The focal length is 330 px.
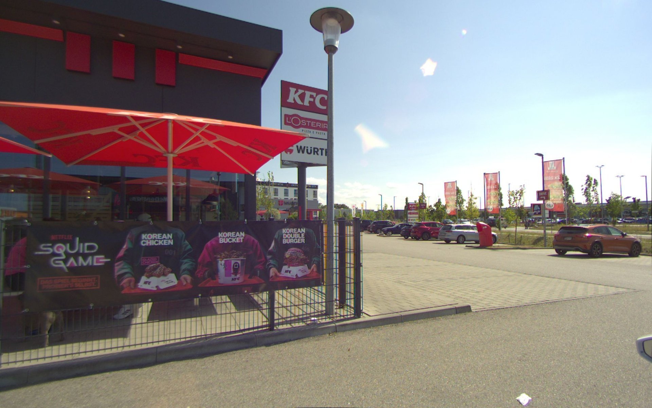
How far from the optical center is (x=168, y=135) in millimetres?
6800

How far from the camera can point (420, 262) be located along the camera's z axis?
1101 cm

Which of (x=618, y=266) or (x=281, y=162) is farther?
(x=281, y=162)

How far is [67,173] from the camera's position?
1108 cm

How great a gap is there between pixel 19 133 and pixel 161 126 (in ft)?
6.83

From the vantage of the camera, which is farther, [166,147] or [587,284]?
[587,284]

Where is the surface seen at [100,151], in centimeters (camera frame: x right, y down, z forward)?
(-475, -111, 696)

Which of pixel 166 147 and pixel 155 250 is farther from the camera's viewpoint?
pixel 166 147

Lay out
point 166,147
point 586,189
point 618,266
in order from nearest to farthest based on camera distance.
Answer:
point 166,147
point 618,266
point 586,189

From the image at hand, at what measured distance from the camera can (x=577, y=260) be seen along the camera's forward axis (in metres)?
12.5

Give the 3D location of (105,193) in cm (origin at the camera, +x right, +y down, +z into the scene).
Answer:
(-801, -45, 1202)

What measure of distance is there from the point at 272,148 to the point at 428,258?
8348mm

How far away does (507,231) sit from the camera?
3644cm

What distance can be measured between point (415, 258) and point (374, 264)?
2651mm

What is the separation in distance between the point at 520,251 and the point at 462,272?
9435 millimetres

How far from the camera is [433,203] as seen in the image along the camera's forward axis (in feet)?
145

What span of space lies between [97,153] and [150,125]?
5.26 feet

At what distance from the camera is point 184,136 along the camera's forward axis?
6916 mm

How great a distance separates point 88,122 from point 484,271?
9561 mm

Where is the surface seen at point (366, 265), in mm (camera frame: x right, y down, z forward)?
(1128, 1679, 9961)

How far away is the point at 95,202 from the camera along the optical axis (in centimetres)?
1179

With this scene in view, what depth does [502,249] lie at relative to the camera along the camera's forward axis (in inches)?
670

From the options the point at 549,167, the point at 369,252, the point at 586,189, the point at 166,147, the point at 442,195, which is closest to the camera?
the point at 166,147
